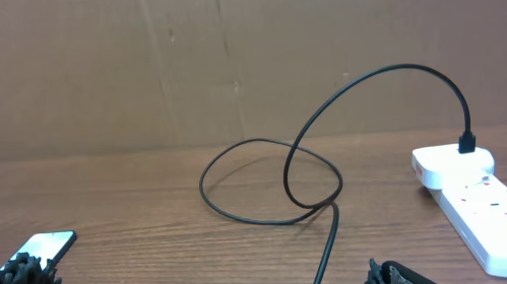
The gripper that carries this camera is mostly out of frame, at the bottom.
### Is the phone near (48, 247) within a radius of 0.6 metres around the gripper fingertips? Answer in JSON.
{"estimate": true}

